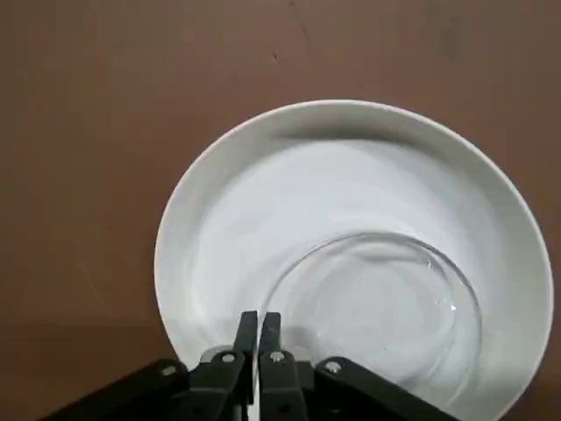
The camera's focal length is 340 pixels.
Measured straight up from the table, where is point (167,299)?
1.6 centimetres.
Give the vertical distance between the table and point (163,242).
1.7 centimetres.
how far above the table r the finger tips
3.3 centimetres.
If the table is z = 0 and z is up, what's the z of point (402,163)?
0.0 centimetres.
